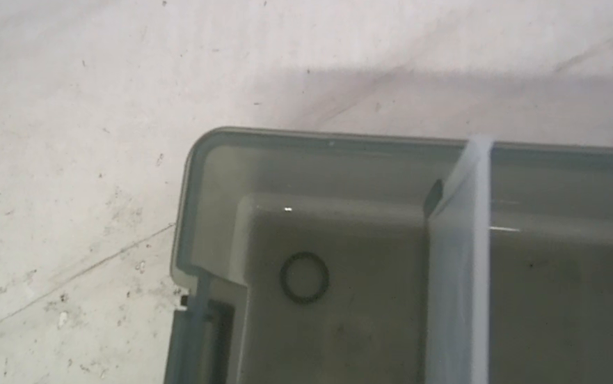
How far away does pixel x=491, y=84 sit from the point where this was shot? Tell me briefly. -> That's 16.7 centimetres.
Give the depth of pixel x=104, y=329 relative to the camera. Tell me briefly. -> Somewhere near 15.5 centimetres.
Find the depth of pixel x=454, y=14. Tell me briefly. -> Close to 17.5 centimetres.
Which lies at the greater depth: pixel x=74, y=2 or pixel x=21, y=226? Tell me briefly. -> Probably pixel x=74, y=2.
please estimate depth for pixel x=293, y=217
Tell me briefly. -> 15.7 centimetres from the camera.
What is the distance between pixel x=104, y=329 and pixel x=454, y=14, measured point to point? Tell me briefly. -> About 16.0 centimetres.
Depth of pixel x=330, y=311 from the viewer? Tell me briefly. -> That's 14.6 centimetres.
